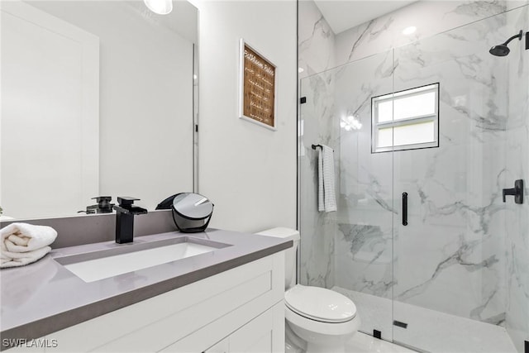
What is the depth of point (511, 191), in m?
1.602
